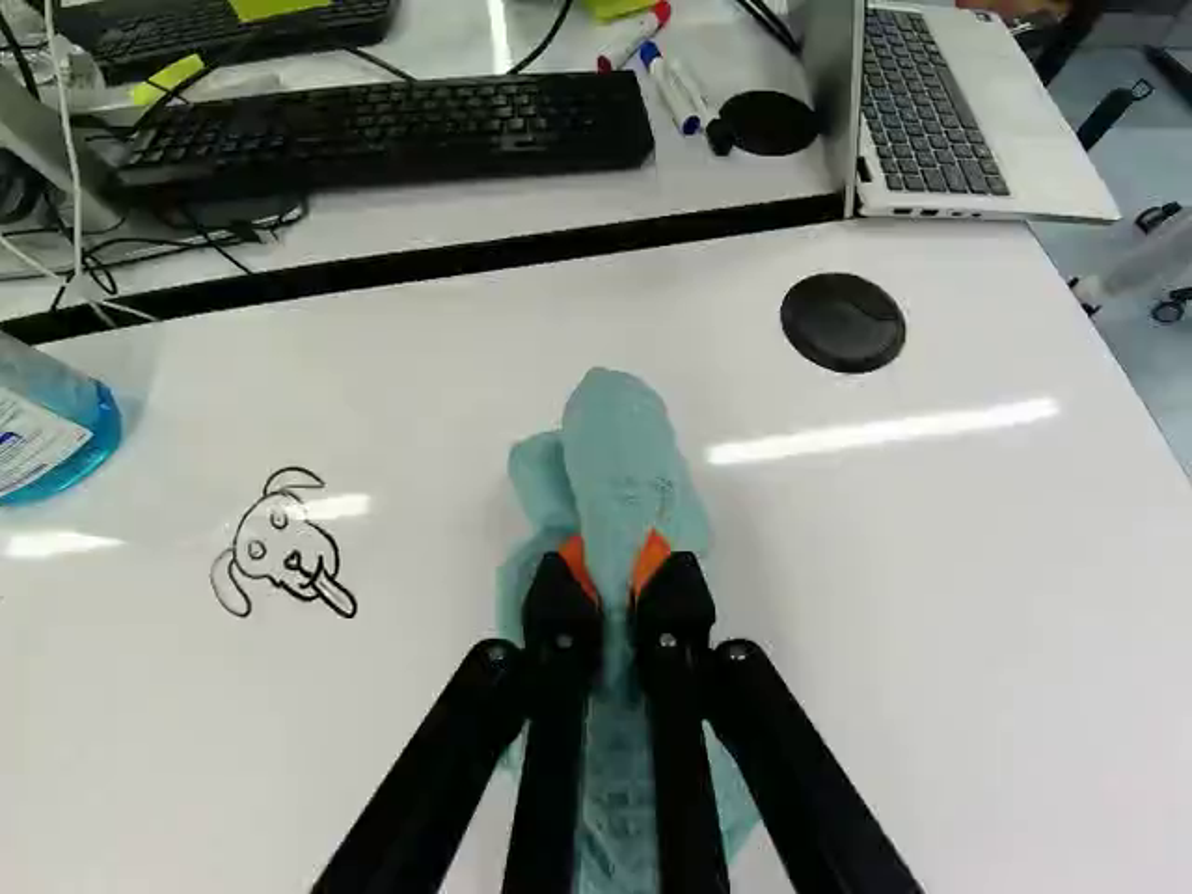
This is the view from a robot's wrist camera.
Q: Ignore everything else; how wide is the round black disc in centimeters? Just the number.
A: 9.3
Q: ok so the open silver laptop and the soft blue-green cloth towel, which one is further away from the camera in this shot
A: open silver laptop
Q: Need depth of the round black disc from the camera. Give it in centimeters. Just the number.
A: 32.8
